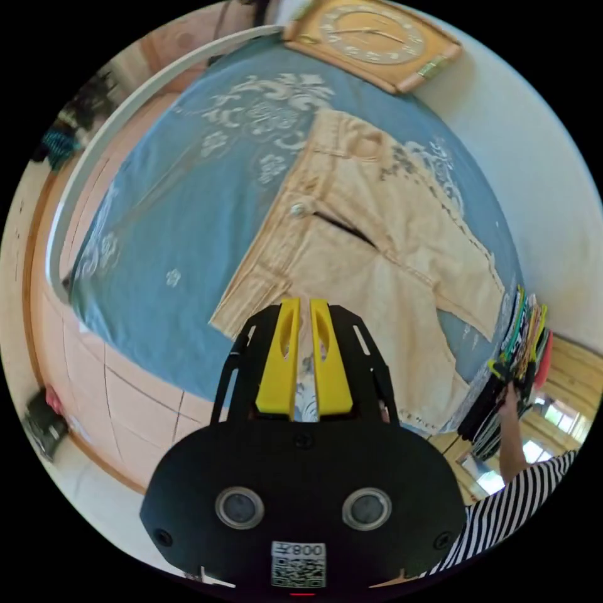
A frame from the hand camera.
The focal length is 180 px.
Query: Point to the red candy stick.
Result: I can't find the red candy stick in this picture.
Query: Find a blue bedspread and give the pixel.
Result: [176, 251]
Query: What depth would a depth sensor at the camera report for the beige pants at [377, 251]? Give it in cm. Reply in plain English.
Result: The beige pants at [377, 251] sit 25.8 cm from the camera.
